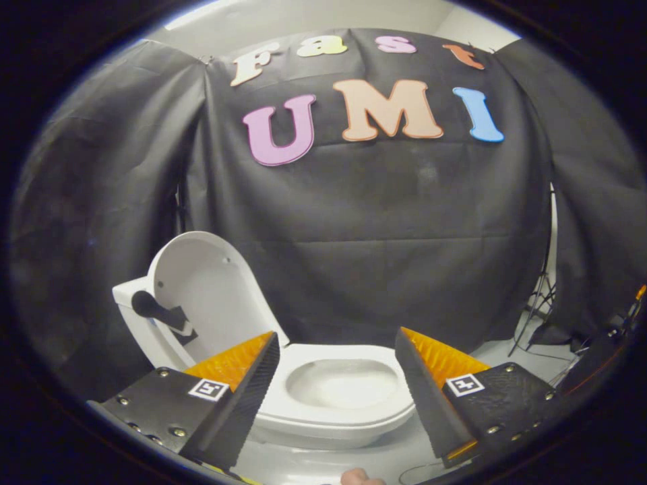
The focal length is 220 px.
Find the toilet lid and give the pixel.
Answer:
(205,289)

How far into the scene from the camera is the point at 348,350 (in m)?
0.508

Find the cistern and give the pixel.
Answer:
[134, 316]

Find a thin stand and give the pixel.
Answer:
(533, 308)

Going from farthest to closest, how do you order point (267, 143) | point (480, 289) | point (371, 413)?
point (267, 143) > point (480, 289) > point (371, 413)

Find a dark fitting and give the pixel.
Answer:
(161, 311)

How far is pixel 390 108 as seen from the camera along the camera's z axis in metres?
0.629

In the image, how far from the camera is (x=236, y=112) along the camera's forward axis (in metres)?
0.775

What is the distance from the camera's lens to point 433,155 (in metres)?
0.641

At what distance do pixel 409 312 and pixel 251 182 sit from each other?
83.5 cm

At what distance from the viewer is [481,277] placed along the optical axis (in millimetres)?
652

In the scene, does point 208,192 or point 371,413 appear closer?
point 371,413

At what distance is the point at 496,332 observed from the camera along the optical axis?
727 millimetres

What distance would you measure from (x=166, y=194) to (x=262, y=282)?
0.559m

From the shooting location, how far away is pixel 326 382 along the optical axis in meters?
0.473

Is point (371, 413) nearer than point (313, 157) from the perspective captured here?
Yes

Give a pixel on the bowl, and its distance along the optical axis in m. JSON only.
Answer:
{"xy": [343, 384], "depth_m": 0.454}

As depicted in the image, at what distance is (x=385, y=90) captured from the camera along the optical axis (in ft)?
2.017

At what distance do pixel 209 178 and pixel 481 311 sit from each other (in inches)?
49.53

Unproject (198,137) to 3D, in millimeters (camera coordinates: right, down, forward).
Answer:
(-551, -525, 745)

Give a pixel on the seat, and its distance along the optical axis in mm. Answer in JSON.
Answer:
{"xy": [373, 411], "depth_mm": 294}

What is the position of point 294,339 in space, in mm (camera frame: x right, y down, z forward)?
(-137, 494, 890)

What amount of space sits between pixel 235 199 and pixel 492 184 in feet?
3.234
